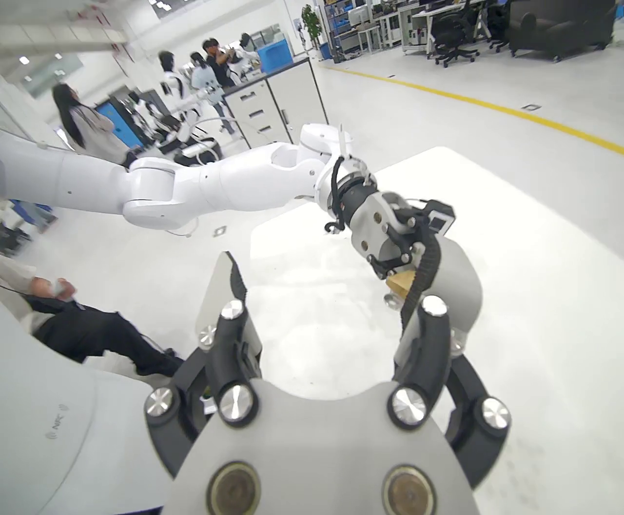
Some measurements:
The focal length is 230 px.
**Find the distance between point (x=433, y=17) and the camera. In metres, please. Answer in a sentence.**
From the lens, point (x=433, y=17) is about 3.48 meters away.

**Relative to point (x=558, y=238), how far back does point (x=128, y=273) sit? In metres, please. Answer in a sentence.**
Measured from the camera, point (x=128, y=273) sits behind point (x=558, y=238) by 1.89 meters.

**Compute the depth of point (x=379, y=380) in camera coordinates. In metres, please. Answer in a sentence.**
The range from the camera to point (x=379, y=380) is 0.31 meters.

**Which sits further from the lens, point (x=399, y=116) or point (x=157, y=39)? Answer in a sentence.**
Of point (x=157, y=39) and point (x=399, y=116), the one with the larger depth is point (x=157, y=39).

**Depth reading at point (x=427, y=159)? In metres, please. Answer in a sentence.**
The estimated depth of point (x=427, y=159) from the camera is 0.62 meters.

**Compute the norm of the vector from point (x=157, y=39) to point (x=379, y=380). In metres, please. Answer in a sentence.**
The vector from point (x=157, y=39) to point (x=379, y=380) has a length of 6.96 meters.

